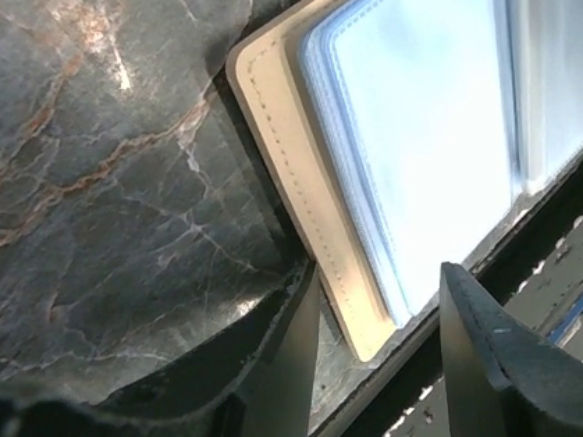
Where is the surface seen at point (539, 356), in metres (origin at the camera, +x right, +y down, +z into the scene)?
(0.036, 0.020, 0.083)

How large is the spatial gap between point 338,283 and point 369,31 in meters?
0.064

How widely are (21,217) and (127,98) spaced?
0.026 m

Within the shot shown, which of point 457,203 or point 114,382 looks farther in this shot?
point 457,203

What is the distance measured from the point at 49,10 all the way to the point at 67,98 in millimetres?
14

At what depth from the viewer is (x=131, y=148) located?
0.374ft

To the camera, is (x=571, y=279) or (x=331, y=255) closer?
(x=331, y=255)

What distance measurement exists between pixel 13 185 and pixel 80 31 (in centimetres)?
2.7

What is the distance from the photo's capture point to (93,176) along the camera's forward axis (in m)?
0.112

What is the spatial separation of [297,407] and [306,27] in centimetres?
7.2

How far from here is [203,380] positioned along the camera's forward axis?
80mm

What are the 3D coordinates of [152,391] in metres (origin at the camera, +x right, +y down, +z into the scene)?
(-0.016, 0.021, 0.077)

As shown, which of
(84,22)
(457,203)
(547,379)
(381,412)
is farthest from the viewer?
(381,412)

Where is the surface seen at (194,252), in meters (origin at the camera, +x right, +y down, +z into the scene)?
(-0.020, 0.007, 0.132)

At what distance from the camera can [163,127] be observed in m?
0.116

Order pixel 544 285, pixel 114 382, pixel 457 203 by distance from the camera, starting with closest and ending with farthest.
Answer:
pixel 114 382, pixel 457 203, pixel 544 285

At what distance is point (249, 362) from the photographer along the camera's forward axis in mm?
87

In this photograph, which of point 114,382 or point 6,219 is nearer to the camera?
point 6,219

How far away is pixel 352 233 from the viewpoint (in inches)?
5.98

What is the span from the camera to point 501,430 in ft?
0.216

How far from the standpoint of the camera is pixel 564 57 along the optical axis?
0.577ft

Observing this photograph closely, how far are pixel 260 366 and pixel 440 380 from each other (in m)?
0.159

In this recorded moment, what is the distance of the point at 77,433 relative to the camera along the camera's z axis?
40 millimetres
